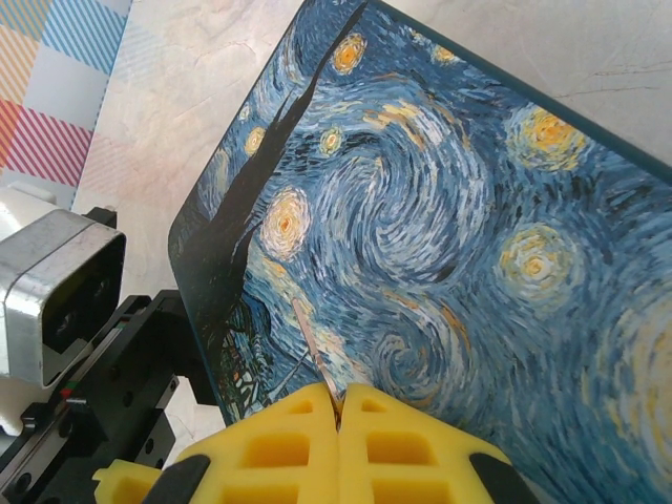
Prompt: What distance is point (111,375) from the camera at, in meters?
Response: 0.16 m.

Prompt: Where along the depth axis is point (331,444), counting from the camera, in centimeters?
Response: 7 cm.

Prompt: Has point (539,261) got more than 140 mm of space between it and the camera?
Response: No.

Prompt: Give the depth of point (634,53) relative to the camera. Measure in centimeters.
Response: 14 cm.

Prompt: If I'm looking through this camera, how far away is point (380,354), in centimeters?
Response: 10 cm.

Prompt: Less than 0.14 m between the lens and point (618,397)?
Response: Yes.

